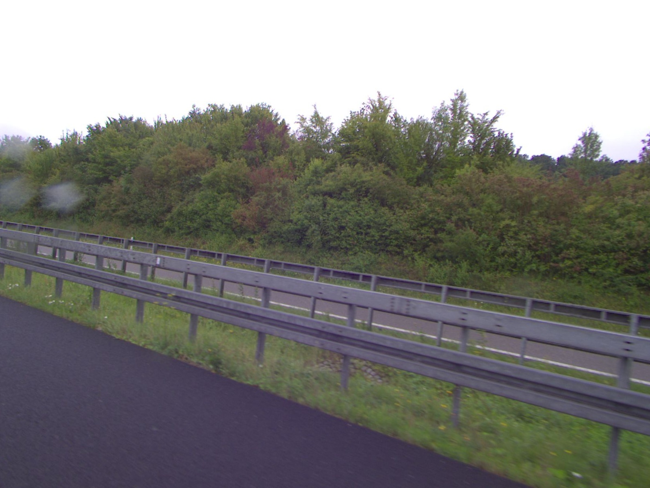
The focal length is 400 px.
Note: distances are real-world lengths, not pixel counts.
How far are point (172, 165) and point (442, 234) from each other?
21.2 m

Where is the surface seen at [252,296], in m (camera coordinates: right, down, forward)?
(-2.10, 1.44, 11.36)

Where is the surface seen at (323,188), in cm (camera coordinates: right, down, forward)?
(-9, -331, 2505)

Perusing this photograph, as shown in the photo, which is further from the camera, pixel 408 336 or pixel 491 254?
pixel 491 254

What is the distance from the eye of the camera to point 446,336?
811cm

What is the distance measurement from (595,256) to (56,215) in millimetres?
44446

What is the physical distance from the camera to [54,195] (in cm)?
3915

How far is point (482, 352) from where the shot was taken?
725cm

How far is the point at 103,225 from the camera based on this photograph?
1344 inches

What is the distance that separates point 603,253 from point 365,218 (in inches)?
438

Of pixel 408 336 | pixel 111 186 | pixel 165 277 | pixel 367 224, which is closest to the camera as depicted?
pixel 408 336

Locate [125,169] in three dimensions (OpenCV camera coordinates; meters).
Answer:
(-18.68, -6.71, 36.80)

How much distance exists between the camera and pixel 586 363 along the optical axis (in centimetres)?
673

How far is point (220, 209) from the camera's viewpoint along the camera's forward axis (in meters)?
27.9

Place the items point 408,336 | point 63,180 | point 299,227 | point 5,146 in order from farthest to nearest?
point 5,146
point 63,180
point 299,227
point 408,336

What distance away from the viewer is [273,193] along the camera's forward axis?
2683 cm

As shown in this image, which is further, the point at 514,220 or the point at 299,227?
the point at 299,227

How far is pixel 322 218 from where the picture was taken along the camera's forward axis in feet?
78.1

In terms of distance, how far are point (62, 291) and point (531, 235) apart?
1887 centimetres

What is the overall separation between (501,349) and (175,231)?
2729 centimetres

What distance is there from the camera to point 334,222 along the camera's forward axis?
78.7 feet

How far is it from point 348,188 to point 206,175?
1164 cm

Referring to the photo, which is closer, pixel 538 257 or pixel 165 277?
pixel 165 277
